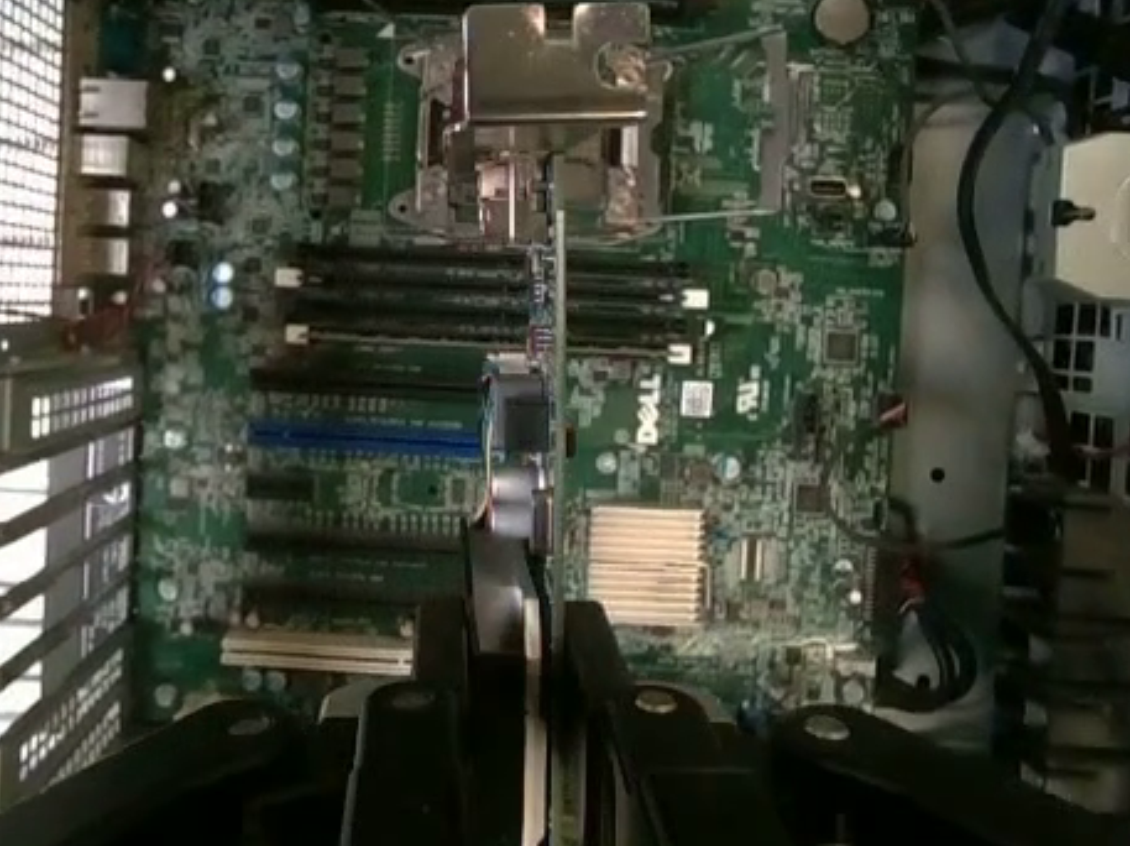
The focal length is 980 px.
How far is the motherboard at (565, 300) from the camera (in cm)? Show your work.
Real size ≈ 28.8 cm
Edges: (135, 306), (902, 297)
Size in the image = sqrt((902 - 135)^2 + (306 - 297)^2) = 767 px
Distance from the camera = focal length * real size / size in the image = 980 * 28.8 / 767 = 36.8 cm
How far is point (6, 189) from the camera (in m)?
0.29
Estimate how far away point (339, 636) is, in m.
0.37
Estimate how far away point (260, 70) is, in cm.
36.7
